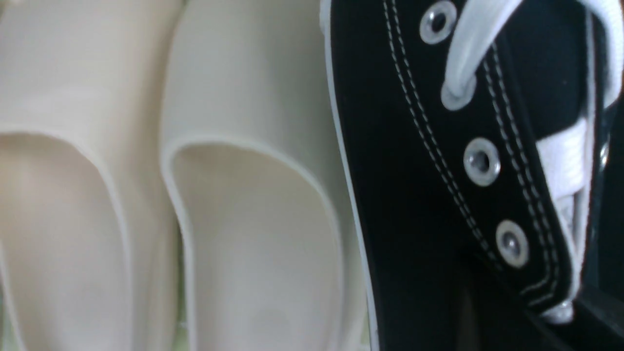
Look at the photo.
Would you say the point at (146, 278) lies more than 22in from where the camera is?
No
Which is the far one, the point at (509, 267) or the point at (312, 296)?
The point at (312, 296)
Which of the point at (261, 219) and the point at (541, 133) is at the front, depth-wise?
The point at (541, 133)
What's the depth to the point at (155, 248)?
9.7in
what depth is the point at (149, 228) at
9.4in
